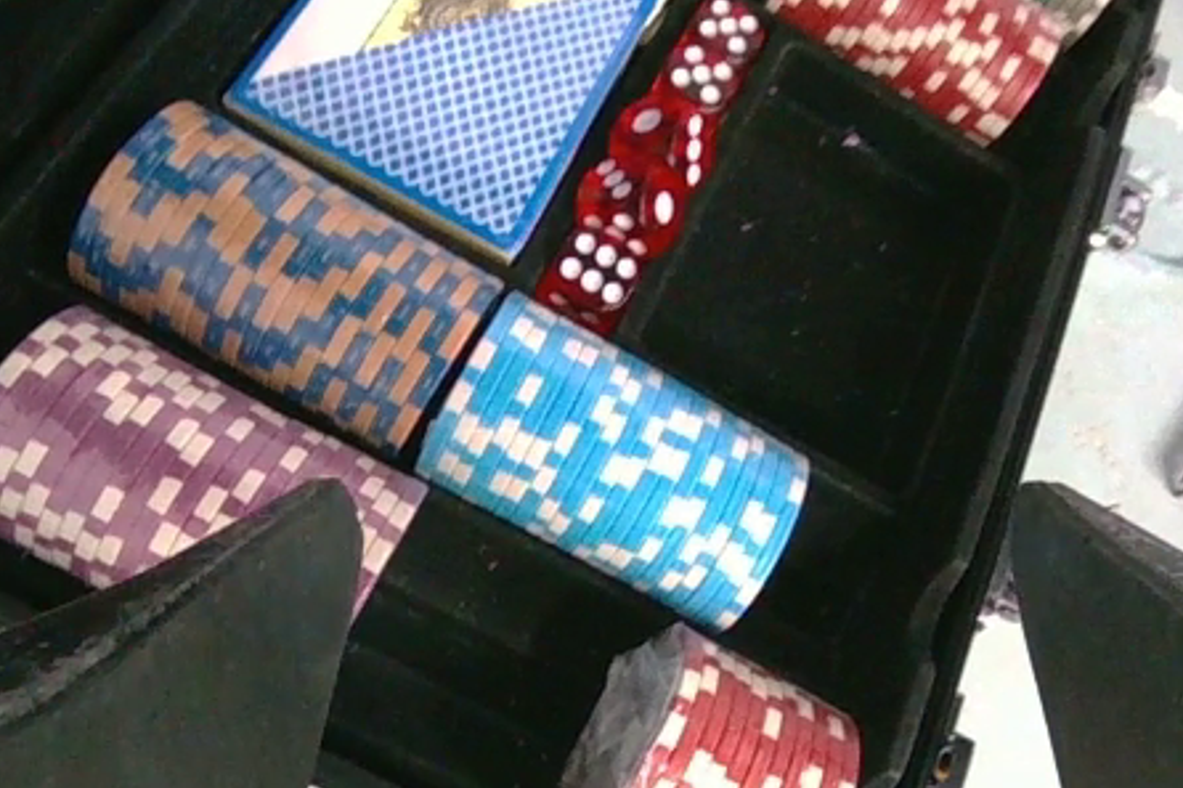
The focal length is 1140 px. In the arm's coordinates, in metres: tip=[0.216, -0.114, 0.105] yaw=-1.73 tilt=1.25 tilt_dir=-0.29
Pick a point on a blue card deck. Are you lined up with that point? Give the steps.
Blue card deck: at (465, 38)
Going straight down, the gripper lands at: (529, 600)
Offset right in the picture ≈ -0.022 m
Offset up in the picture ≈ 0.117 m
Picture right, in the arm's axes = (cos(yaw), sin(yaw)) = (cos(-1.73), sin(-1.73)) = (-0.159, -0.987)
Picture up, in the arm's axes = (-sin(yaw), cos(yaw)) = (0.987, -0.159)
Move = offset right · picture right + offset up · picture up = -0.022 · (-0.159, -0.987) + 0.117 · (0.987, -0.159) = (0.119, 0.003) m
Goal = tip + move = (0.216, -0.114) + (0.119, 0.003) = (0.335, -0.111) m
Distance to move = √(0.119² + 0.003²) = 0.119 m
Lined up (within 0.02 m)? 0.119 ≥ 0.02, so no
